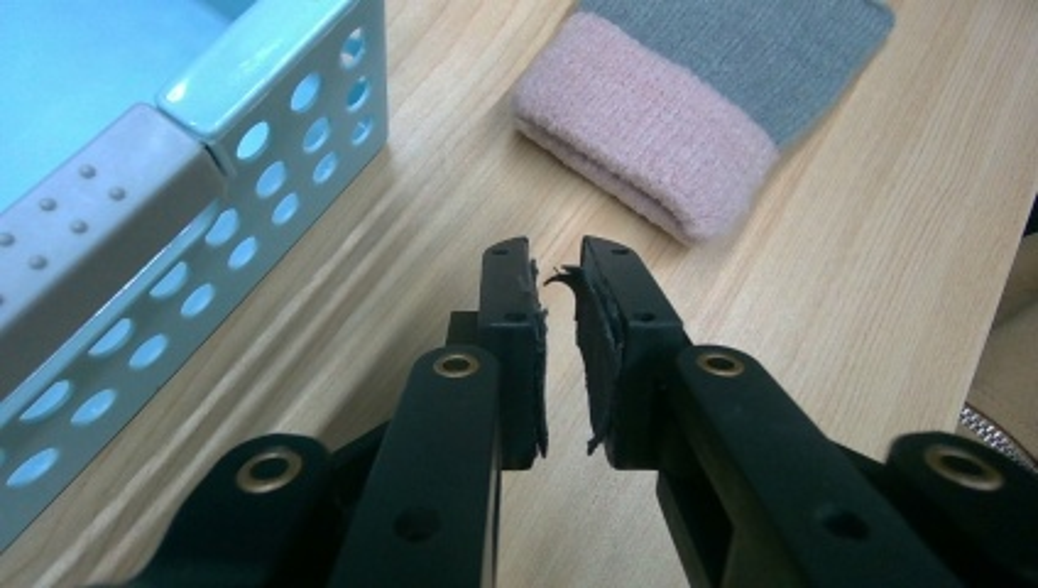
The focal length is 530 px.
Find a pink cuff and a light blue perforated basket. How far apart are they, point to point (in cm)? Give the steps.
Pink cuff: at (618, 109), depth ≈ 16.6 cm
Light blue perforated basket: at (153, 216), depth ≈ 7.1 cm
Gap across the image ≈ 9.3 cm
Depth gap = 16.6 - 7.1 = 9.5 cm
Distance = sqrt(gap across the image^2 + depth gap^2) = sqrt(9.3^2 + 9.5^2) = 13.3 cm
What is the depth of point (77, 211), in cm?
6.6
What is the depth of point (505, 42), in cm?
18.9
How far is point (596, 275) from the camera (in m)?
0.100
